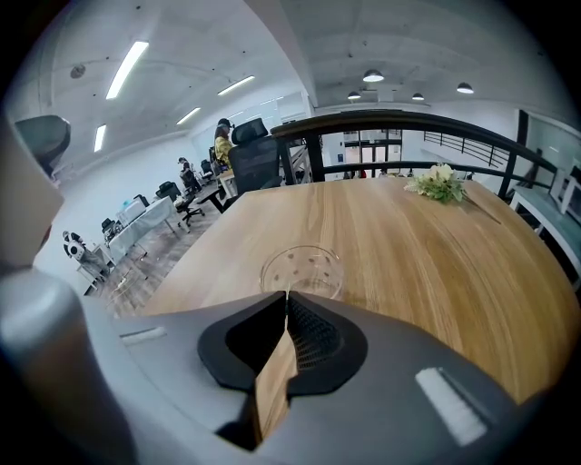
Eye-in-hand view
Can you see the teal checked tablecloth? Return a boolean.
False
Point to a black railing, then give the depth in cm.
[399, 122], 39.1cm
